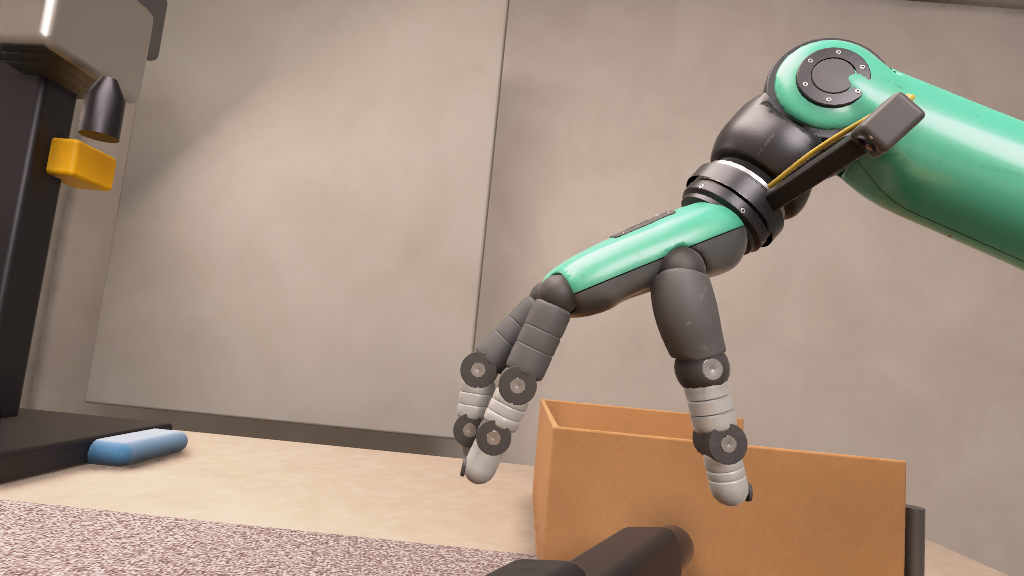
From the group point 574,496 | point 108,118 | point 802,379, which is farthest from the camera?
point 802,379

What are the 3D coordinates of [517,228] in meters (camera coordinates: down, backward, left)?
(-0.238, -2.440, -0.022)

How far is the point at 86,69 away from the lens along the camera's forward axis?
1.201 m

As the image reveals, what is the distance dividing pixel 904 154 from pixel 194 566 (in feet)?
2.441

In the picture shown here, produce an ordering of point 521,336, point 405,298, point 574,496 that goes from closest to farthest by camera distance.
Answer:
point 521,336 < point 574,496 < point 405,298

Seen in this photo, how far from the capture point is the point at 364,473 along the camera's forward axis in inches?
49.38

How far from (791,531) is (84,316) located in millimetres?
2669

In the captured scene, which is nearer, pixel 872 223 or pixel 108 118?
pixel 108 118

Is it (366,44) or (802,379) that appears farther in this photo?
(802,379)

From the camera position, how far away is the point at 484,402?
0.366m

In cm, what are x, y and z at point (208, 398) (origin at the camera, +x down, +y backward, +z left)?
(34.4, -190.4, 94.6)

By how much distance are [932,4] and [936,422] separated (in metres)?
1.696

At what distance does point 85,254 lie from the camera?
8.068 feet

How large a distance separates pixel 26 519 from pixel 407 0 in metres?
1.818

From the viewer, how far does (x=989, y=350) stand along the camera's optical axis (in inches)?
92.51

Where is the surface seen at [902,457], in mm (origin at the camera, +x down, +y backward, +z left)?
(640, -2309, -1475)

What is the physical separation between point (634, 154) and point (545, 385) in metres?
0.992

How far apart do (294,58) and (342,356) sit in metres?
1.004

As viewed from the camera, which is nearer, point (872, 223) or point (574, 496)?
point (574, 496)

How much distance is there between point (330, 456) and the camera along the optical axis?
4.613 feet

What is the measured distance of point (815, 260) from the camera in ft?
7.884

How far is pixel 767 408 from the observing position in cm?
233.9

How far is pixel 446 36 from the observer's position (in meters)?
2.032
